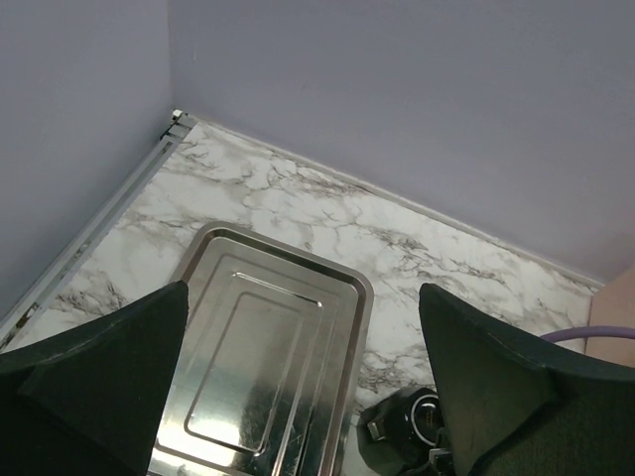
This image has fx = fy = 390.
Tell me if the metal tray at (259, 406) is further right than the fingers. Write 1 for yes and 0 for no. 0
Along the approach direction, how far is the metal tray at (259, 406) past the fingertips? 59 mm along the approach axis.
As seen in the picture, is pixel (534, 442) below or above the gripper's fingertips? Pixel (534, 442) appears below the gripper's fingertips in the picture.
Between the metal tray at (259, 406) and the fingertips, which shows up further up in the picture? The fingertips are further up in the picture.
